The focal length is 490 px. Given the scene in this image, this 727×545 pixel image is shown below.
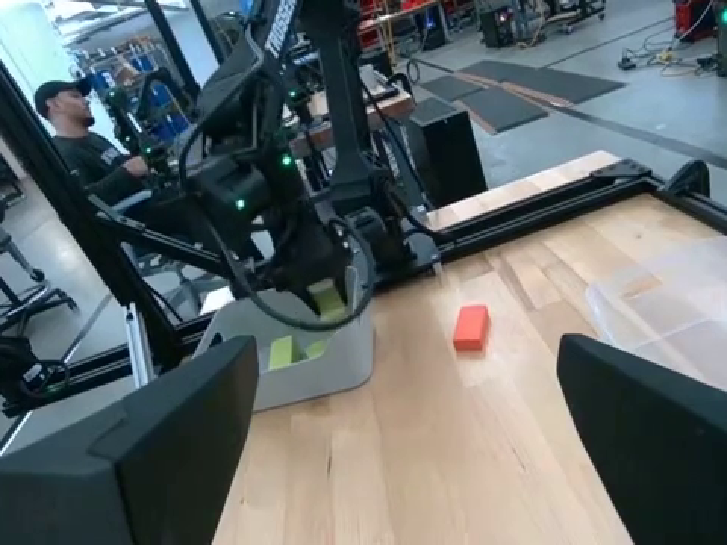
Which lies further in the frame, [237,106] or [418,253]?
[418,253]

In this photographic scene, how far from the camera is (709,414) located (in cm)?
6.8

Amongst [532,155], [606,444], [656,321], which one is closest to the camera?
[606,444]

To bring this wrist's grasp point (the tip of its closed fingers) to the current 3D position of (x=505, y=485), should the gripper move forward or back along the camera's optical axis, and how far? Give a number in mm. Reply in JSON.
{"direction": "forward", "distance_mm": 273}

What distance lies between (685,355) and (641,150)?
8.864 feet

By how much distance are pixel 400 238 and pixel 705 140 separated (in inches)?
103.97

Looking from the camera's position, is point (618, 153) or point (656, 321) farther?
point (618, 153)

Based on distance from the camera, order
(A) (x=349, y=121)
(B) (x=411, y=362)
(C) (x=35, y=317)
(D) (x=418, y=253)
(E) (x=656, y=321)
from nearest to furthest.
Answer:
(E) (x=656, y=321) < (B) (x=411, y=362) < (A) (x=349, y=121) < (D) (x=418, y=253) < (C) (x=35, y=317)

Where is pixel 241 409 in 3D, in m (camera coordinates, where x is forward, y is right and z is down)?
(0.094, -0.023, 0.026)

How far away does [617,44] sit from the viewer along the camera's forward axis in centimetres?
470.7

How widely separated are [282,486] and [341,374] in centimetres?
12.6

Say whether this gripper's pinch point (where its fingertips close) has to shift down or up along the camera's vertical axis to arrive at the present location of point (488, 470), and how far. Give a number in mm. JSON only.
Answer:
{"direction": "down", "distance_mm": 144}

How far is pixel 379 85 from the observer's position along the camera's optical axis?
2.038 metres

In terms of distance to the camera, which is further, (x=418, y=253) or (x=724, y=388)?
(x=418, y=253)

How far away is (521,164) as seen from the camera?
307.2 centimetres

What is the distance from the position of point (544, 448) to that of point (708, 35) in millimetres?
4785

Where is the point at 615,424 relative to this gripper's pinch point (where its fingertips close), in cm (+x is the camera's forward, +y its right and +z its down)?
(-2.3, 3.3, 1.0)

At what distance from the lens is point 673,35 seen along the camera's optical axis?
422.2cm

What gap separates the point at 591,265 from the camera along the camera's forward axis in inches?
22.84

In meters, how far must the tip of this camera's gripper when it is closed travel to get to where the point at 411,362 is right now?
0.446

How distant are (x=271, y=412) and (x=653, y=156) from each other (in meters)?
2.743

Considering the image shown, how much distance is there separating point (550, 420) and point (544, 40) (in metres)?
6.235

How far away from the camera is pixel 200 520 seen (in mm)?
79

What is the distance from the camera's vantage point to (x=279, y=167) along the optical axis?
1.552 feet

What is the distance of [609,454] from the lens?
8.9 cm

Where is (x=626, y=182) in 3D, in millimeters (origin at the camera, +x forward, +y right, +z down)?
(678, 369, -126)

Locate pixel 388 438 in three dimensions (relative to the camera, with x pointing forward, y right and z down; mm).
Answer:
(466, 24, 157)
